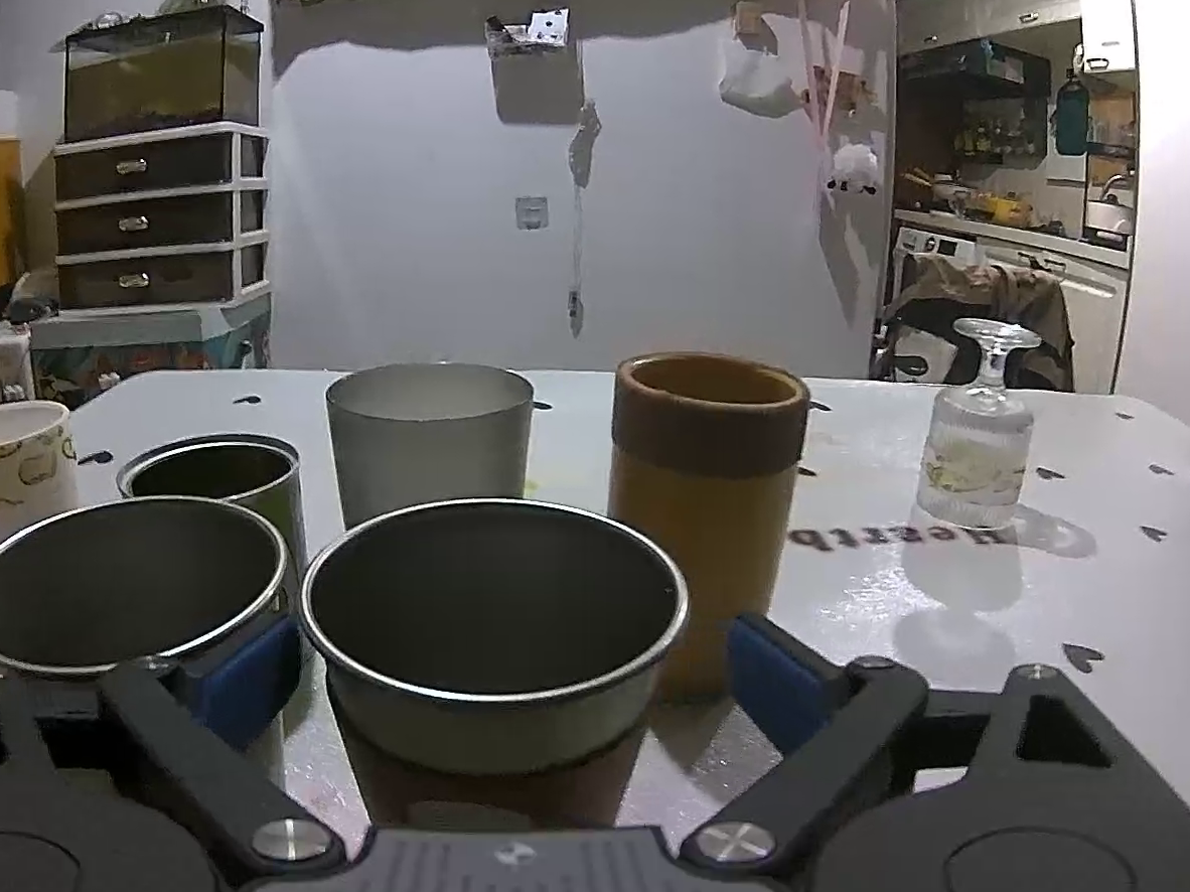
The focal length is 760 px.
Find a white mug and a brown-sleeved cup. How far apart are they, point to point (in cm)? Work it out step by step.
White mug: pixel (8, 464), depth ≈ 24.5 cm
Brown-sleeved cup: pixel (707, 432), depth ≈ 24.2 cm
Difference in the image plane ≈ 25.9 cm
Depth difference = 24.5 - 24.2 = 0.3 cm
Total distance = sqrt(difference in the image plane^2 + depth difference^2) = sqrt(25.9^2 + 0.3^2) = 25.9 cm
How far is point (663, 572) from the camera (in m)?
0.17
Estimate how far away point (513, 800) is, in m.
0.14
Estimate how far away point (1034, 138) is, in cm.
245.5
